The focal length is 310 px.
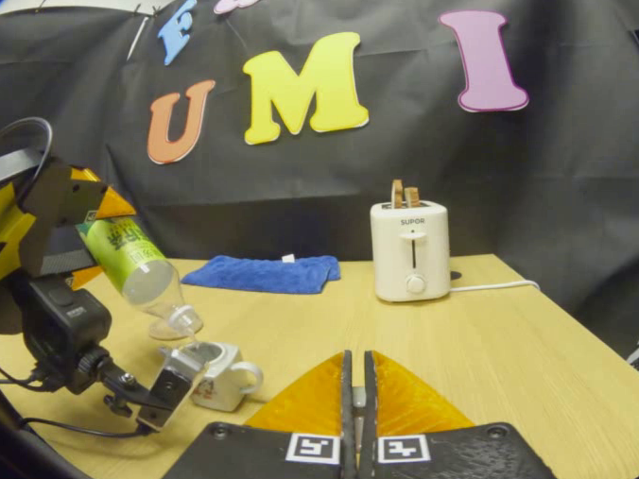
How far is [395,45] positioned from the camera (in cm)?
61.0

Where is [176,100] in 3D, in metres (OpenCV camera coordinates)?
(-0.540, -0.570, 0.946)

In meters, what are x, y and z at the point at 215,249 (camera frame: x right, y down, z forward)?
(-0.331, 0.035, 0.944)

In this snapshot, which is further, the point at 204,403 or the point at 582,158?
the point at 582,158

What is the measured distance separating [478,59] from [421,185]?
374mm

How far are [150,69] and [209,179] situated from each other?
770 millimetres

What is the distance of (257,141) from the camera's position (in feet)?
2.686

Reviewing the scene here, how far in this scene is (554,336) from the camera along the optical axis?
0.902 ft

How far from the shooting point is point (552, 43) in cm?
43.5

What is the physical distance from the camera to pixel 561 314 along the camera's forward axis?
1.060 ft

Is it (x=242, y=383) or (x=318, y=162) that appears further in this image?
(x=318, y=162)

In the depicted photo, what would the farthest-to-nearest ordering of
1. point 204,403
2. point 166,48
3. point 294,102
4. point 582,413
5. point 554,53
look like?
point 166,48
point 294,102
point 554,53
point 204,403
point 582,413

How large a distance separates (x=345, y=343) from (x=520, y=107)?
63.7 cm

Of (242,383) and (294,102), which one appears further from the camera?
(294,102)

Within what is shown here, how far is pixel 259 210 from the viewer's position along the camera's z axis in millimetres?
842

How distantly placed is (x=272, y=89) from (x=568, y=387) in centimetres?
94.6

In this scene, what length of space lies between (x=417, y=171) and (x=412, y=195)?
168mm

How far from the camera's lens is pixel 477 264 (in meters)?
0.633

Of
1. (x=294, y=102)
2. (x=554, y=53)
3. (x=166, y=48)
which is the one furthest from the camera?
(x=166, y=48)

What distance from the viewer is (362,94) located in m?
0.674

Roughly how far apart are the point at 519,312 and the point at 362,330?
229mm

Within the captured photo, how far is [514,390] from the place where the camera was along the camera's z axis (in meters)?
0.207

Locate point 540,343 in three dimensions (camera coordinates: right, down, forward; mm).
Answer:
(249, 137, 272)
